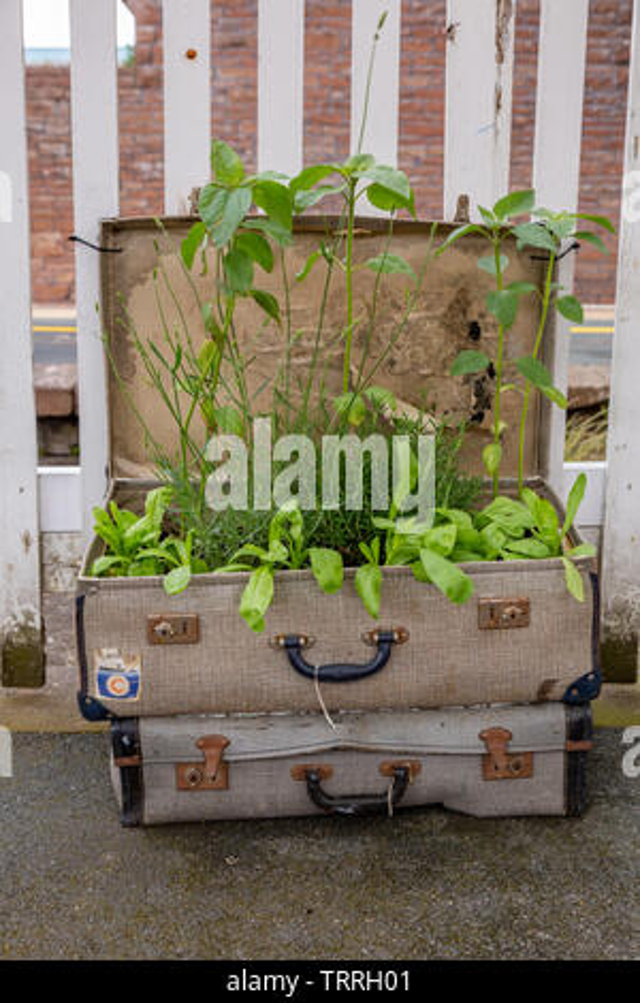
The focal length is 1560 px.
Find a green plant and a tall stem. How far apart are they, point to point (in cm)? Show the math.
Green plant: pixel (510, 304), depth: about 185.2 cm
Tall stem: pixel (498, 359), depth: about 195.4 cm
Difference across the image: about 5.7 cm
Depth difference = 195.4 - 185.2 = 10.2 cm
Total distance = sqrt(difference across the image^2 + depth difference^2) = sqrt(5.7^2 + 10.2^2) = 11.7 cm
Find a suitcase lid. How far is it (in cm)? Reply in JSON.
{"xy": [402, 370], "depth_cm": 210.2}
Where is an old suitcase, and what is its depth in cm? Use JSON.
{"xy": [350, 643], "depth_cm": 177.7}
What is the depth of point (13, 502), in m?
2.17
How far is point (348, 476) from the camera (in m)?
1.85
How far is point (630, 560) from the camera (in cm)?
221.0
